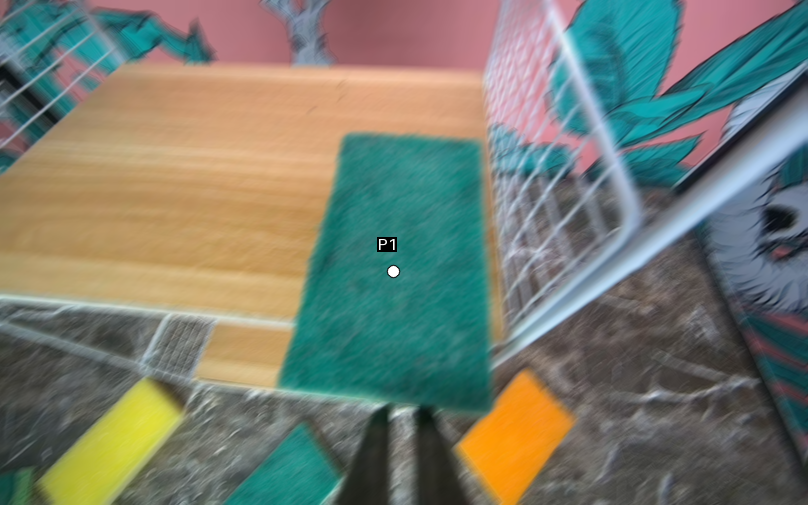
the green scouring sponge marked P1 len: 11.2 cm
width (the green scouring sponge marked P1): 6.6 cm
